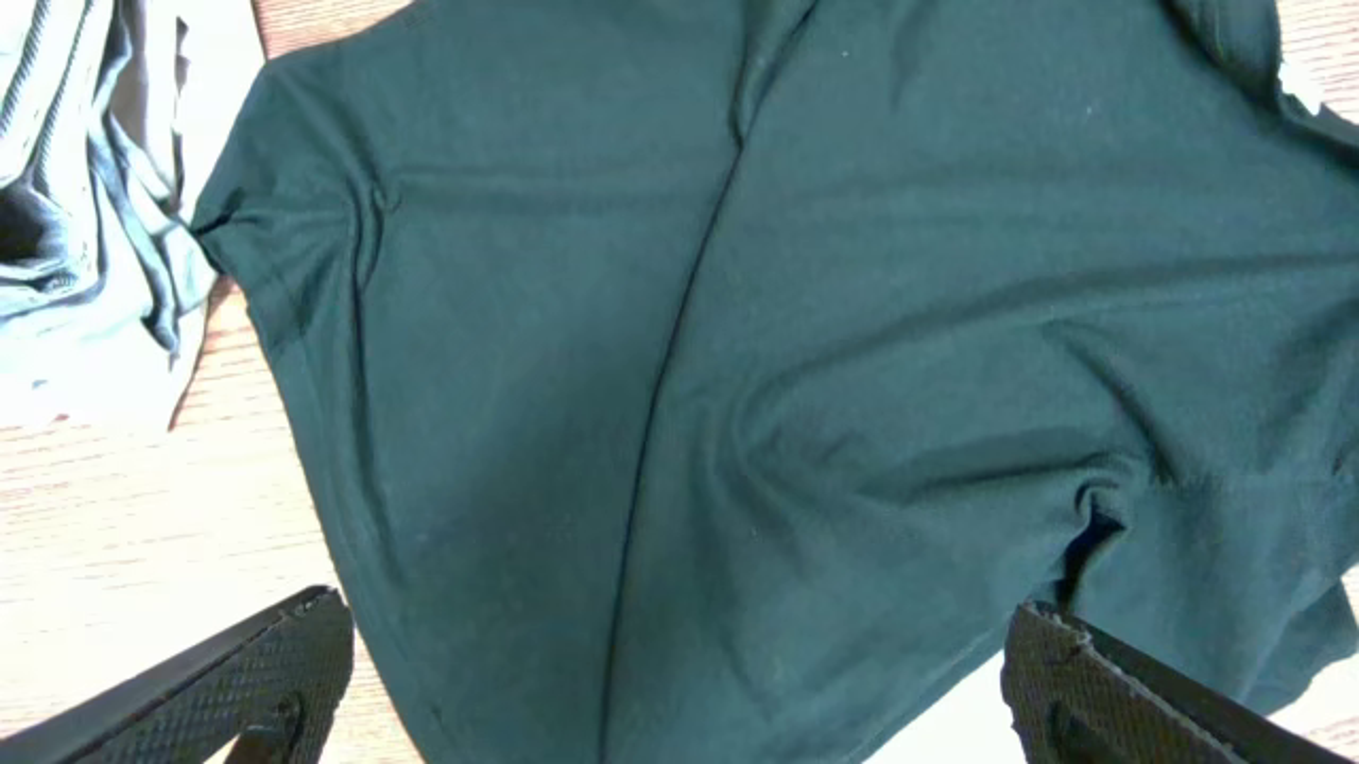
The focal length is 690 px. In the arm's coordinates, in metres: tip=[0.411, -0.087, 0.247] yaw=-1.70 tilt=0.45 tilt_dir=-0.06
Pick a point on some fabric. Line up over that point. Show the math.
Fabric: at (803, 310)
Where the gripper would land: (698, 446)
Error right in the image ≈ 0.052 m
Error up in the image ≈ 0.067 m
Image right, in the arm's axes = (cos(yaw), sin(yaw)) = (cos(-1.70), sin(-1.70)) = (-0.129, -0.992)
Image up, in the arm's axes = (-sin(yaw), cos(yaw)) = (0.992, -0.129)
Move = error right · image right + error up · image up = 0.052 · (-0.129, -0.992) + 0.067 · (0.992, -0.129) = (0.060, -0.060) m
Goal = tip + move = (0.411, -0.087) + (0.060, -0.060) = (0.471, -0.147) m
Distance to move = √(0.060² + (-0.060)²) = 0.085 m
Lined up to begin with (within 0.02 m)? 0.085 ≥ 0.02, so no
